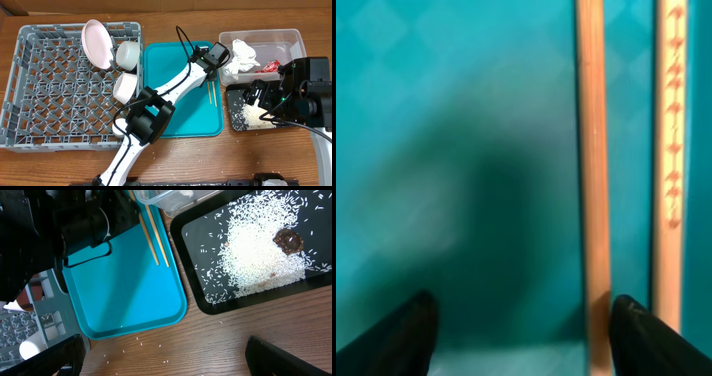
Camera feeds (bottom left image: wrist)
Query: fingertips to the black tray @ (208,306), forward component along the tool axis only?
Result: Approximately 0.207m.
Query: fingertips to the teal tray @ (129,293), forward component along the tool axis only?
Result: Approximately 0.274m.
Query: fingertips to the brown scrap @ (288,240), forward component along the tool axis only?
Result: Approximately 0.188m.
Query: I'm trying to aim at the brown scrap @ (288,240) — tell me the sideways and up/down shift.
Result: 0.189m to the right, 0.024m up.
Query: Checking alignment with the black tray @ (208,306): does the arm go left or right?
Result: Right.
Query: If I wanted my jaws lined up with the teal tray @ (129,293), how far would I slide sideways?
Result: 0.082m to the left.
